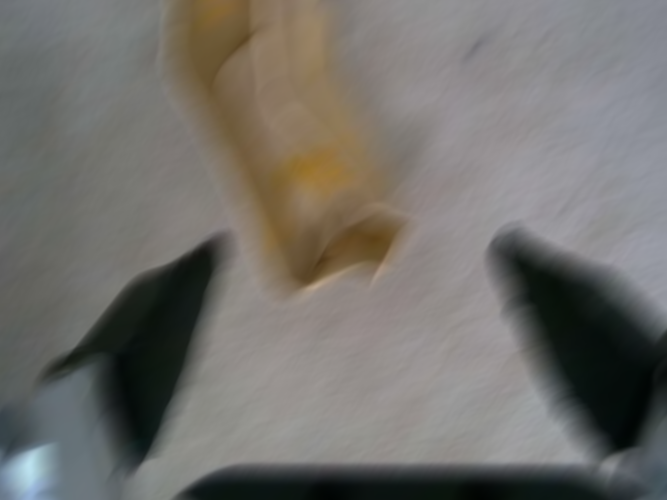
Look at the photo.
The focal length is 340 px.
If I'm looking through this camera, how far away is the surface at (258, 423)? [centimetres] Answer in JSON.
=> {"value_cm": 29.1}
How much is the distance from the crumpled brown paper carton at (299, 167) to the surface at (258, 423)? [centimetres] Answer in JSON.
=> {"value_cm": 16.7}
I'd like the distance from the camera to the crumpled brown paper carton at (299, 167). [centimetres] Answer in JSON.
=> {"value_cm": 26.3}
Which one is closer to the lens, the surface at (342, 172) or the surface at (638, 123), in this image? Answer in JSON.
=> {"value": "surface at (342, 172)"}
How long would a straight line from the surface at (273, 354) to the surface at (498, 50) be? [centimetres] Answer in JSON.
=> {"value_cm": 26.0}
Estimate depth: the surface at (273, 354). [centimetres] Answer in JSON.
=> {"value_cm": 28.5}
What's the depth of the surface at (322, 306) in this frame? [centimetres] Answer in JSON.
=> {"value_cm": 28.3}
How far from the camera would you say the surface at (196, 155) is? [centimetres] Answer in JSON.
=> {"value_cm": 26.5}
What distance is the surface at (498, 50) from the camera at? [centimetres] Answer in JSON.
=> {"value_cm": 26.8}
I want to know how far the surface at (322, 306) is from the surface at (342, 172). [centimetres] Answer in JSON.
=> {"value_cm": 10.0}
